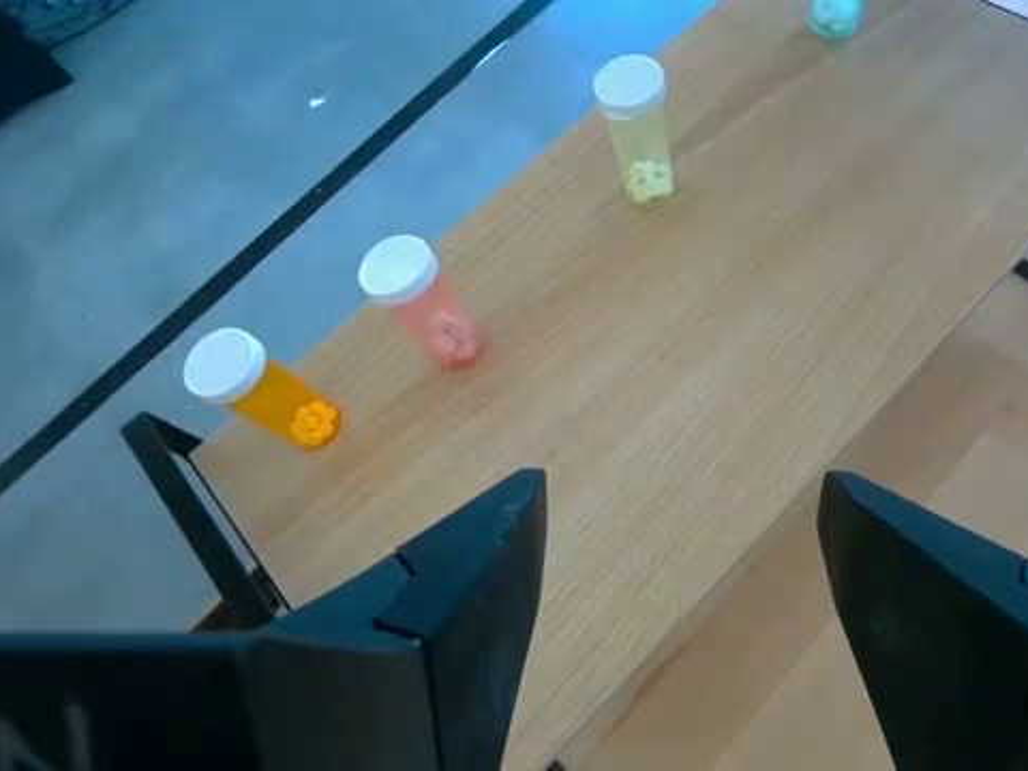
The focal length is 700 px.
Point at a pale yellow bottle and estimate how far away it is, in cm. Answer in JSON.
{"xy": [635, 129], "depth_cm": 26.8}
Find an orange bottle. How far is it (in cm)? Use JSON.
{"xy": [260, 390], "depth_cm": 24.6}
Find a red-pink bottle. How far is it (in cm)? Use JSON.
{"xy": [420, 300], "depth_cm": 24.5}
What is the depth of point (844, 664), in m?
0.355
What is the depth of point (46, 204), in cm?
187.2
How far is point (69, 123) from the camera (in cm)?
199.8
